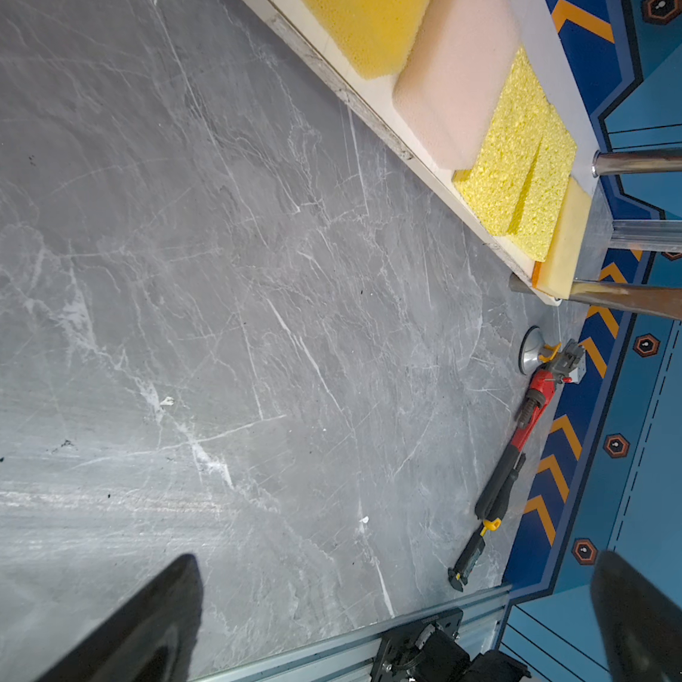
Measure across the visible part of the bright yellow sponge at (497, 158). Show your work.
Physical span ≈ 12.5 cm
Endpoints: (477, 215), (530, 66)
Apparent span = √((530 − 477)² + (215 − 66)²) = 158 px
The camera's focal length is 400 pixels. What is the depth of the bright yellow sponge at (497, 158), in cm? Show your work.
Depth = focal length × physical span / apparent span = 400 × 12.5 / 158 = 31.6 cm
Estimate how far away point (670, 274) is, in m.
0.81
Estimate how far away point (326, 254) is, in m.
0.33
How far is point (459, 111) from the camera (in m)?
0.27
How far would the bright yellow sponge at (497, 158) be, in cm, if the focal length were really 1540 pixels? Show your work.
Depth = focal length × physical span / apparent span = 1540 × 12.5 / 158 = 121.8 cm
